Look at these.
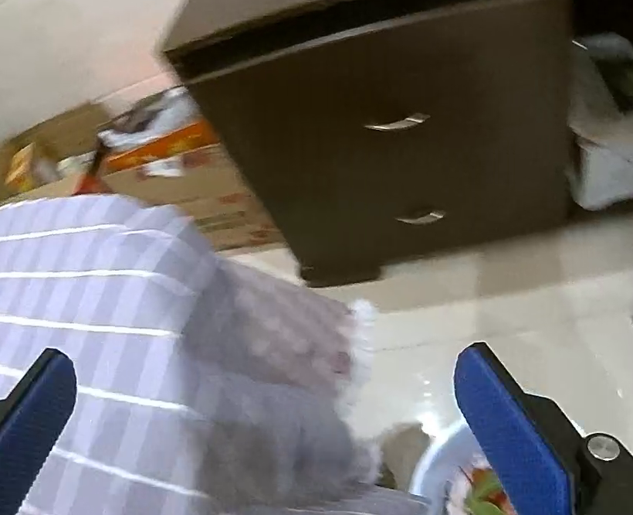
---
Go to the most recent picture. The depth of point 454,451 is 62.2 cm.
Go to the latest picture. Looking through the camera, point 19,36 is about 100.4 cm away.
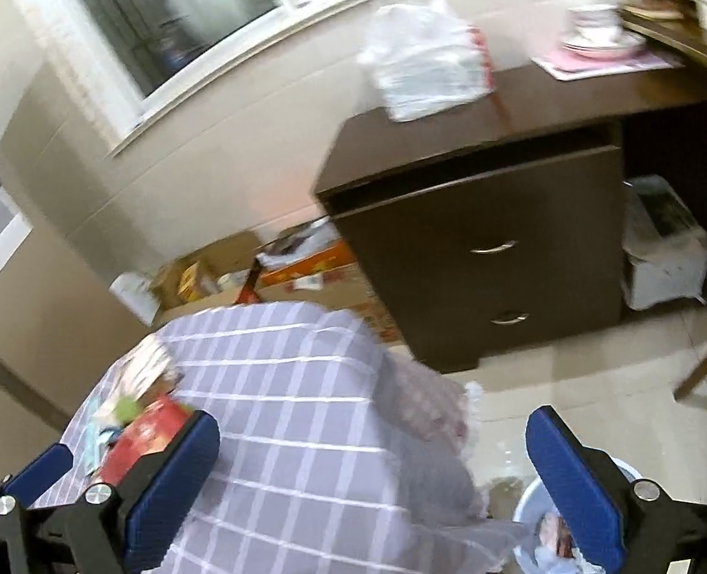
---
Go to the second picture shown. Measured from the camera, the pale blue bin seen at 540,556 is 58.2 cm away.
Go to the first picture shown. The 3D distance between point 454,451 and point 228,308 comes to 46.0 cm.
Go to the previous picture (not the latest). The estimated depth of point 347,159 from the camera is 77.7 cm.
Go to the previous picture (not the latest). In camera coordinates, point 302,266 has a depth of 105.9 cm.
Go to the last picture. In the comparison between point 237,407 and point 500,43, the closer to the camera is point 237,407.
